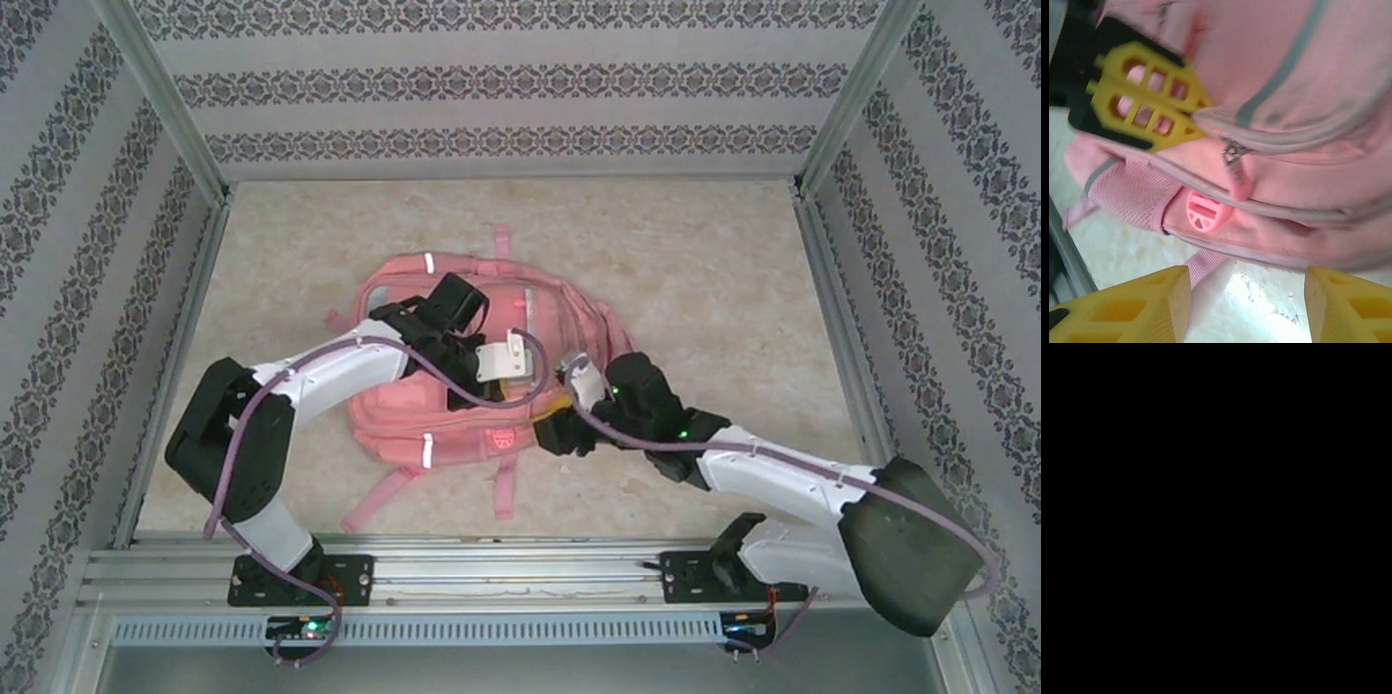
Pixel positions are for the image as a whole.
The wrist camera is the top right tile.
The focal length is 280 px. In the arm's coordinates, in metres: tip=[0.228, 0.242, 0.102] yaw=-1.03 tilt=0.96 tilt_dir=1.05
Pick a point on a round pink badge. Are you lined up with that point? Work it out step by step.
Round pink badge: pixel (1205, 211)
Where the gripper would land if lowered vertically: (1336, 277)
Error right in the image ~ -0.067 m
Error up in the image ~ 0.040 m
Image right, in the arm's axes = (cos(yaw), sin(yaw)) = (cos(-1.03), sin(-1.03)) = (0.515, -0.857)
Image up, in the arm's axes = (-sin(yaw), cos(yaw)) = (0.857, 0.515)
Move = error right * image right + error up * image up = -0.067 * (0.515, -0.857) + 0.040 * (0.857, 0.515) = (0.000, 0.078) m
Goal = tip + move = (0.228, 0.242) + (0.000, 0.078) = (0.228, 0.320) m
Length of the move = sqrt(0.000**2 + 0.078**2) = 0.078 m
Lined up (within 0.02 m)? 0.078 >= 0.02, so no
